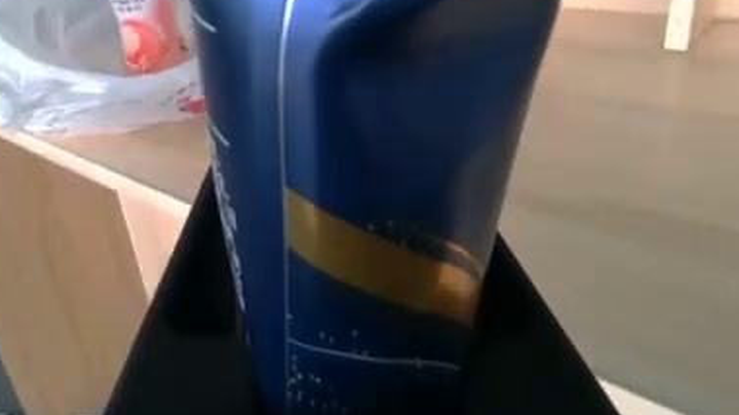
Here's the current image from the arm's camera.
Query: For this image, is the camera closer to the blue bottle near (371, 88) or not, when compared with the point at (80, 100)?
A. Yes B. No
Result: A. Yes
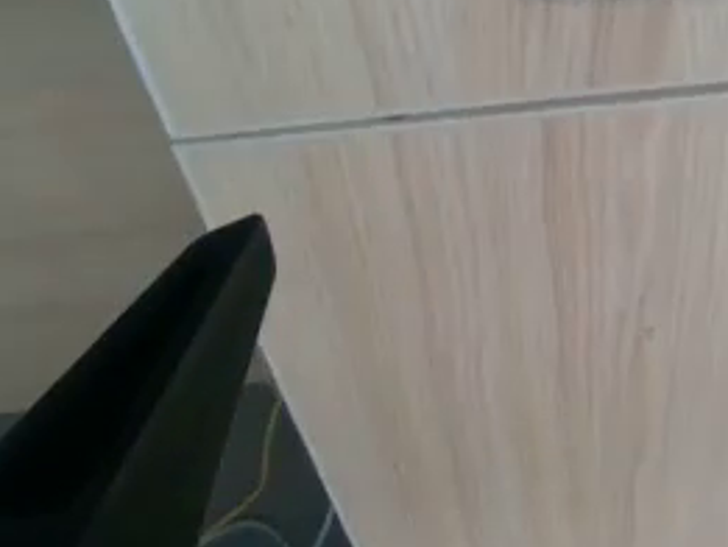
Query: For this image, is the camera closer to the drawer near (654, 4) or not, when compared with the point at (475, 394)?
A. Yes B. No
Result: A. Yes
